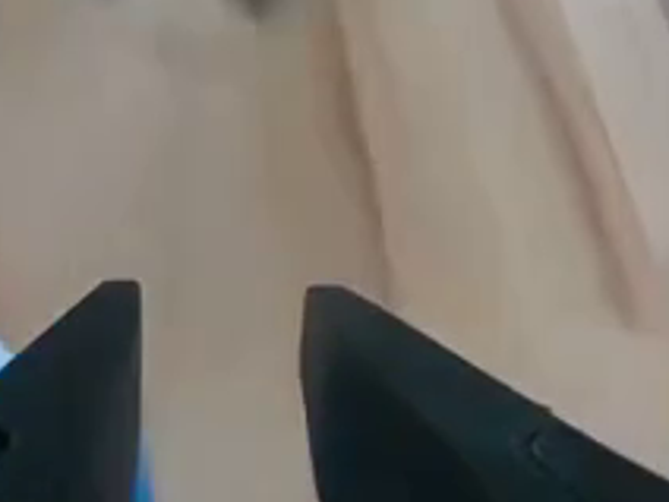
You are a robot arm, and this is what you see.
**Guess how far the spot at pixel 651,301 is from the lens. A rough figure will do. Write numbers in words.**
Thirty-six centimetres

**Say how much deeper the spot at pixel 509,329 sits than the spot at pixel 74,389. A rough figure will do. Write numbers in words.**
Twenty-six centimetres

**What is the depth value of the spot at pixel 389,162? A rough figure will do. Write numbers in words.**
Thirty-seven centimetres

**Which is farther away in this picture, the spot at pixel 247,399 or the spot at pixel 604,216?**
The spot at pixel 604,216

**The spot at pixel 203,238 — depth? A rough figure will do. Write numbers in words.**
Thirty-three centimetres

